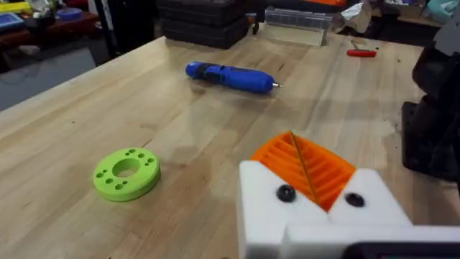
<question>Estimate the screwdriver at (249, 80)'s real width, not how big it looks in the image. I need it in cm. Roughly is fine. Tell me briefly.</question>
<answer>The span of the screwdriver at (249, 80) from edge to edge is 4 cm.</answer>
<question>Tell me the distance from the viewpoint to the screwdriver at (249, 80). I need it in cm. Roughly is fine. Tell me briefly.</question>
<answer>From where the picture was taken, the screwdriver at (249, 80) is about 55 cm away.</answer>
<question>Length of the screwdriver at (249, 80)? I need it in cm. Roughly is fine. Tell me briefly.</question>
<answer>The true length of the screwdriver at (249, 80), not its pixel size, is 23 cm.</answer>
